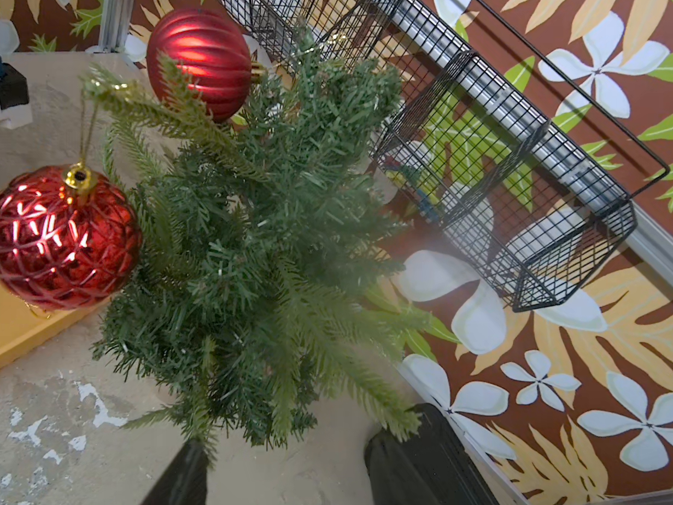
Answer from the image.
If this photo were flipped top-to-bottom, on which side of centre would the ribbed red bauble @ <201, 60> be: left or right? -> Left
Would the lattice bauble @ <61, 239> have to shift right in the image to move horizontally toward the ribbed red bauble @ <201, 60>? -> Yes
